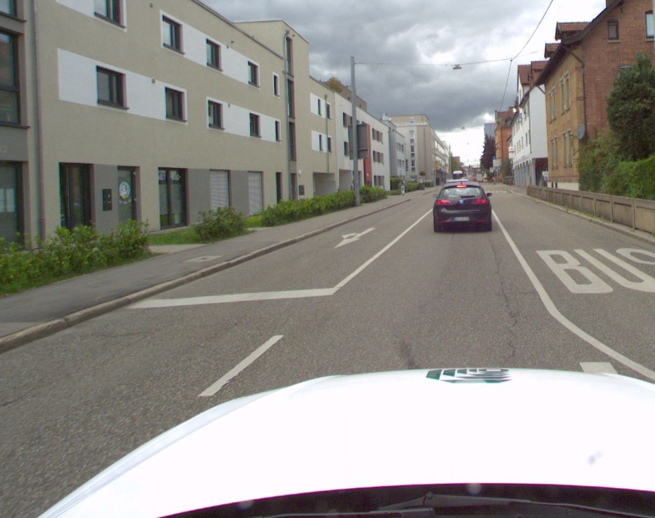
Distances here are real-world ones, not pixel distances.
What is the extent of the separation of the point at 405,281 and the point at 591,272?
300cm

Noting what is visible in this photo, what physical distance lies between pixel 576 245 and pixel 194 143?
18.0 m

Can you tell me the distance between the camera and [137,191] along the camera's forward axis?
2053cm

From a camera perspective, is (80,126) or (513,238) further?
(80,126)

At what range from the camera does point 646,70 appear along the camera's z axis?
1763 cm

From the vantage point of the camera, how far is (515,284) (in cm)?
706

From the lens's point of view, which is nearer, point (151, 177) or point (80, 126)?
point (80, 126)

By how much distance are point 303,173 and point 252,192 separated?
8.39 m

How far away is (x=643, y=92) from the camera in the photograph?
1764 cm

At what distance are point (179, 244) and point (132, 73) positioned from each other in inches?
324

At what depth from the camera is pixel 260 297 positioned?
802cm

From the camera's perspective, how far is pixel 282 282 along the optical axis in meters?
8.91

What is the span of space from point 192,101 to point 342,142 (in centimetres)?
2514

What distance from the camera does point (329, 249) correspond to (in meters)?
12.8

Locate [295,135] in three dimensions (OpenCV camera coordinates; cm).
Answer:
(-204, -844, 3578)

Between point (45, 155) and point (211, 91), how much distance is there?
32.5 ft

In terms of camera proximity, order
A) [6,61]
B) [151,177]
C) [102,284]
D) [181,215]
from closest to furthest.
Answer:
[102,284] → [6,61] → [151,177] → [181,215]

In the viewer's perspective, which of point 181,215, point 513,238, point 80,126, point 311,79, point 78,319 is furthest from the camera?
point 311,79

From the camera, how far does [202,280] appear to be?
10.2 m

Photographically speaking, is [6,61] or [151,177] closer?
[6,61]

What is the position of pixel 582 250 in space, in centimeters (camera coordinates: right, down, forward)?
(523, -8, 959)

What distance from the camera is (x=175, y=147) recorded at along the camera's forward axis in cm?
2245

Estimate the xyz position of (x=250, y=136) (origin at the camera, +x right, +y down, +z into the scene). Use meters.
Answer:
(-3.97, -6.71, 29.03)
